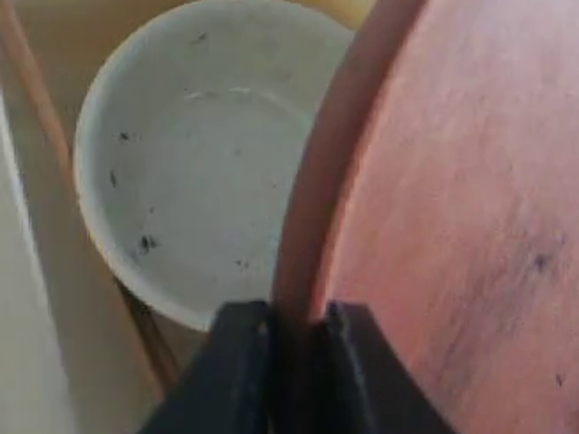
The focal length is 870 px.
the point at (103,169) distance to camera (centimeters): 30
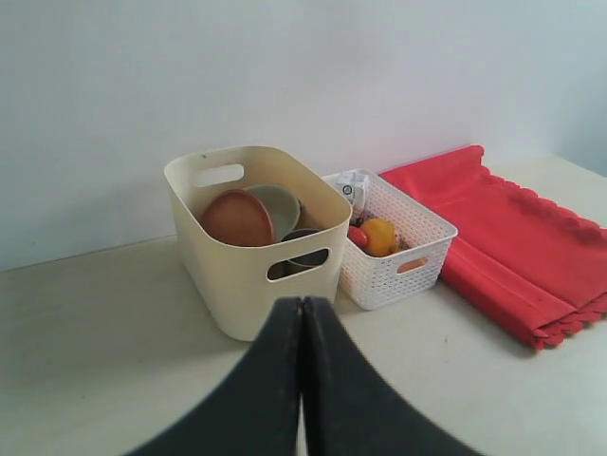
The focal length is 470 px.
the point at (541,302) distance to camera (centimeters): 60
